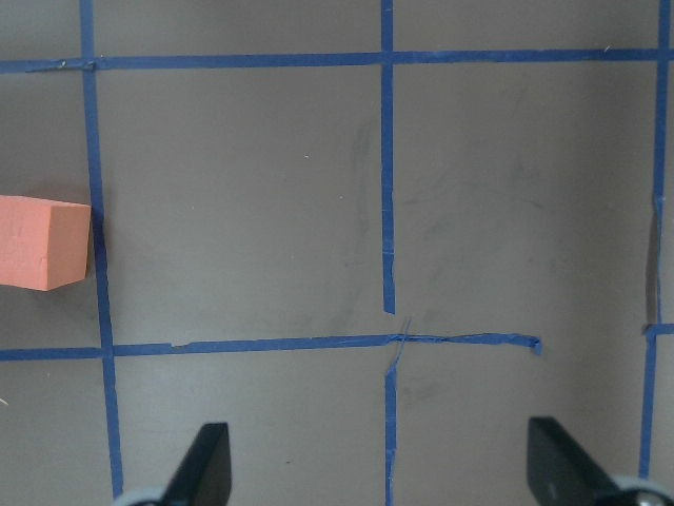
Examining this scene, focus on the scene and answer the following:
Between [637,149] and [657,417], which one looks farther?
[657,417]

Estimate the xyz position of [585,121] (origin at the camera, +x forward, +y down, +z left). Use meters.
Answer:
(0.415, -0.113, -0.210)

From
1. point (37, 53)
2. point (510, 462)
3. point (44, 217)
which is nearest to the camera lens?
point (44, 217)

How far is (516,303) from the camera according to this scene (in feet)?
1.420

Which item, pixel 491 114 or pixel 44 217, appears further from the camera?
pixel 491 114

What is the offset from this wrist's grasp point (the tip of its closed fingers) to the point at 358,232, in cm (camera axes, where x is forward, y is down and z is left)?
(25.9, -7.7, -0.5)

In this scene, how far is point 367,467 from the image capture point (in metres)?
0.446

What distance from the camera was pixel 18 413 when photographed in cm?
42.7

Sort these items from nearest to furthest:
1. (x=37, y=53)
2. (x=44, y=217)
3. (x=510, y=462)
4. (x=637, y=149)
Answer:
1. (x=44, y=217)
2. (x=37, y=53)
3. (x=637, y=149)
4. (x=510, y=462)

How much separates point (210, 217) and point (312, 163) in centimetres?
9.7

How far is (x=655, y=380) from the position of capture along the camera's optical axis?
1.468 feet

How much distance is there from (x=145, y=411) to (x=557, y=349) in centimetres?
37.1

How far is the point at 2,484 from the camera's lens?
435 mm

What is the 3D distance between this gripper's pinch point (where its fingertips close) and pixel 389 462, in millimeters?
317

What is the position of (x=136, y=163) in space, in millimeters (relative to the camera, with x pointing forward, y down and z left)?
(404, -75, 167)

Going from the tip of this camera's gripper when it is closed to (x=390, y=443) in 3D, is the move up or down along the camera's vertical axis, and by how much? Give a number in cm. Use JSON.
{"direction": "down", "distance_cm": 11.3}

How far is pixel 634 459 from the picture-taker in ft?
1.498

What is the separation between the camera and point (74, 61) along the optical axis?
39.2 centimetres

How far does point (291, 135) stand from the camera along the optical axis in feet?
1.334

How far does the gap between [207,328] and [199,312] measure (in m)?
0.016

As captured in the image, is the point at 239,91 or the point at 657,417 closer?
the point at 239,91

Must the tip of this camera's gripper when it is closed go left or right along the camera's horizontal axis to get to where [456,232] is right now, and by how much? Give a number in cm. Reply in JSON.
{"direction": "right", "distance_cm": 9.0}

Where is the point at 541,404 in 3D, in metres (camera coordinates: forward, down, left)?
(0.446, 0.136, -0.186)

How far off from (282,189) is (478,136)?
0.562 feet

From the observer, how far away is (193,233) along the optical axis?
0.413 meters

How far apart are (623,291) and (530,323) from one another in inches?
3.49

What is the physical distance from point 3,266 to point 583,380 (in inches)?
19.14
